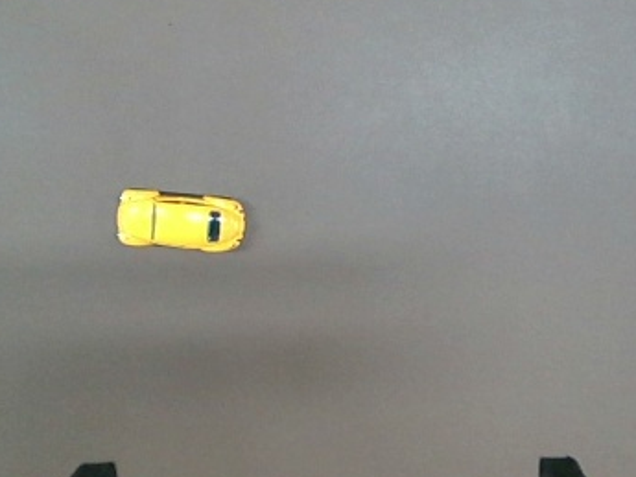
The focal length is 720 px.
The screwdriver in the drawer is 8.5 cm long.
depth from camera for the spot at pixel x=504, y=301
Report lengths in meters.

0.606 meters.

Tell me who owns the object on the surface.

Can't tell from the photo

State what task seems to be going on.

Possibly picking up a toy car

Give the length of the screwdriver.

8.5 cm

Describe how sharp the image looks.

Slightly soft and grainy

Checking: how far is the car at x=181, y=220 from my camera right now? Report lengths in meters.

0.587 meters.

does the spot at pixel x=424, y=244 sit further than 0.9 meters away from the lens

Nope.

